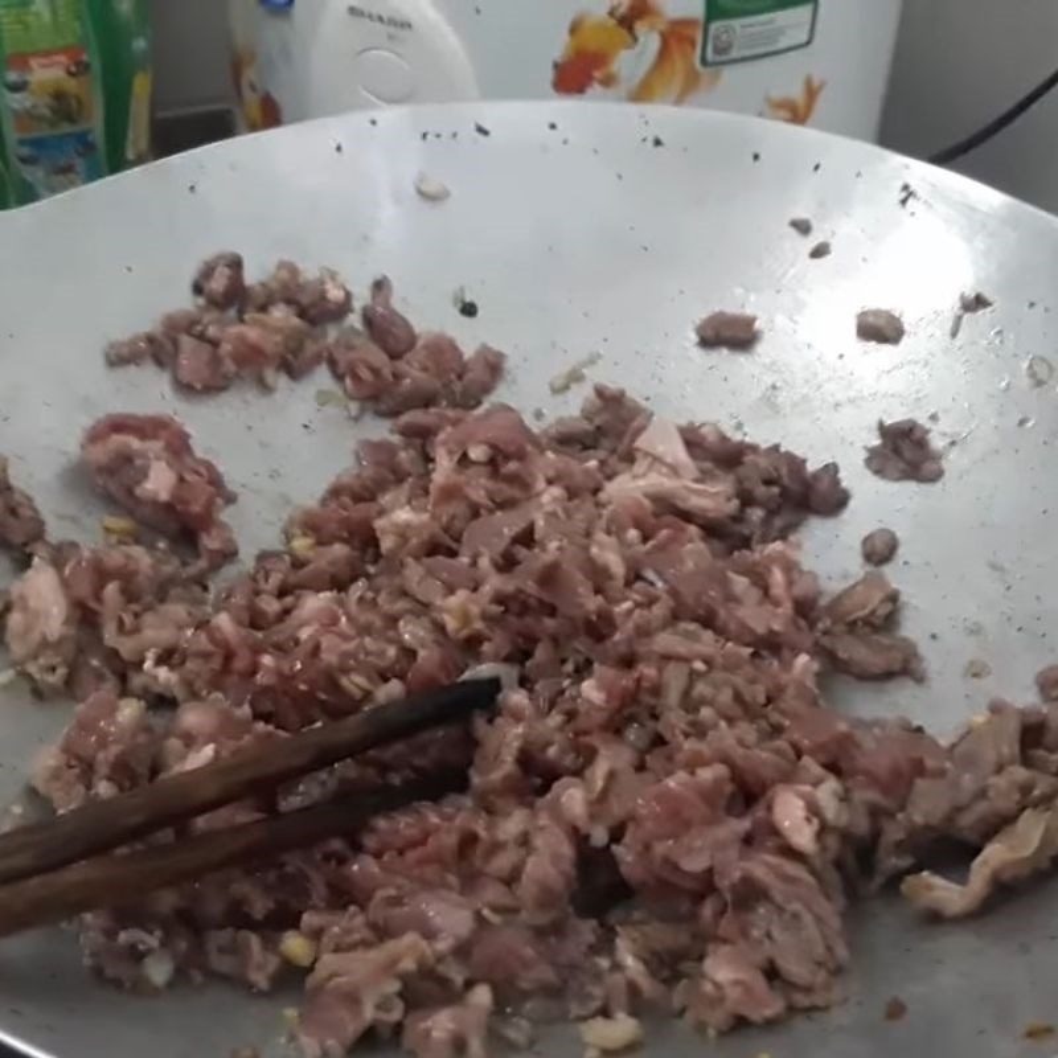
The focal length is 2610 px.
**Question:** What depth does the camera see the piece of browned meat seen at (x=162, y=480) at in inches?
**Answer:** 26.6

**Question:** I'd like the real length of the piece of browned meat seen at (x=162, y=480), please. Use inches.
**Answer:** 2.0

